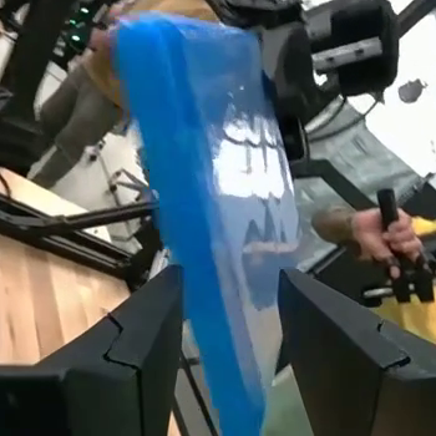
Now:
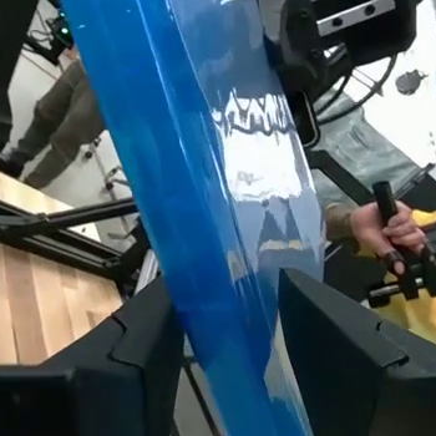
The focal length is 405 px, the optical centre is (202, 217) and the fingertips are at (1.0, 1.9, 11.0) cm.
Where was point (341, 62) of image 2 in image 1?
[332, 92]
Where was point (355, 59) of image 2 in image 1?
[343, 91]
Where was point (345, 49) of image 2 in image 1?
[336, 80]
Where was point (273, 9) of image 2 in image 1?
[272, 50]
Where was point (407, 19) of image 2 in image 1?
[391, 62]
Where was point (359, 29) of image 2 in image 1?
[348, 68]
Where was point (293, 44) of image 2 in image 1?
[288, 78]
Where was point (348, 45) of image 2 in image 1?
[339, 78]
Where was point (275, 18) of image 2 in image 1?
[273, 58]
